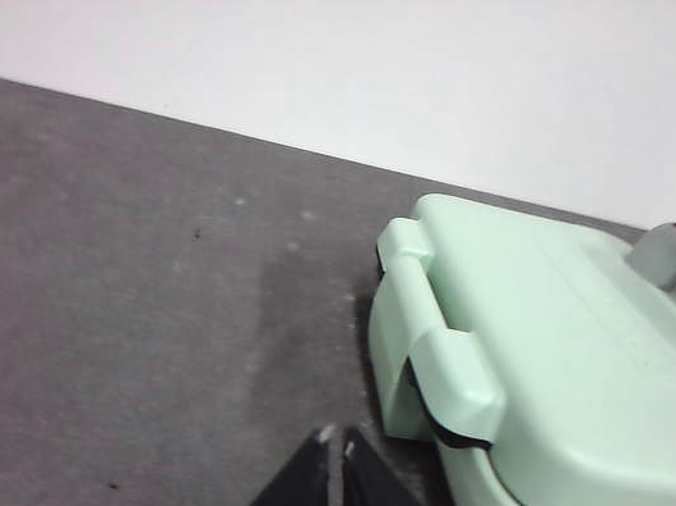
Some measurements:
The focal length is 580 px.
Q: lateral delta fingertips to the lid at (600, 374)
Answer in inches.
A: 4.4 inches right
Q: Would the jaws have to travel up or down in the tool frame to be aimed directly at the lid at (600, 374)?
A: down
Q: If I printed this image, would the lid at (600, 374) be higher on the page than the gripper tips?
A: yes
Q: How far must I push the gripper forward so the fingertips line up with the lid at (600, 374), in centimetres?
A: 11.8 centimetres
